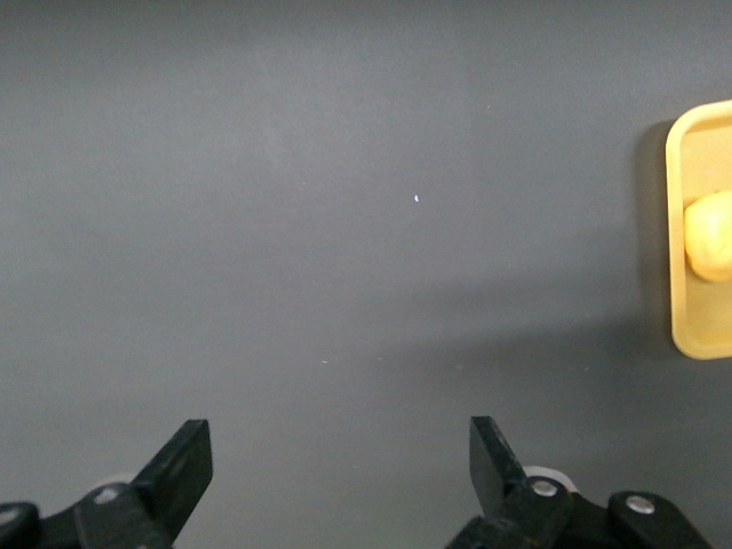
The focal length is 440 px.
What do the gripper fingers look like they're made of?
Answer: Black plastic or metal
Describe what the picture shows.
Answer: A plain grey surface with a few tiny white specks, a yellow tray holding a rounded yellow item at the right edge, and two black gripper fingers at the bottom.
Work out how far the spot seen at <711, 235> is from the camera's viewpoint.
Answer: about 429 millimetres
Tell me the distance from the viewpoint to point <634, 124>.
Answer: about 459 millimetres
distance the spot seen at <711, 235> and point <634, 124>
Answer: about 136 millimetres
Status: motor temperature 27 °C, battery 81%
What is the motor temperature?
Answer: The motor temperature is 27 °C.
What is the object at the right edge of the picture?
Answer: It is a yellow tray with a rounded yellow item in it, partly cut off by the edge of the picture.
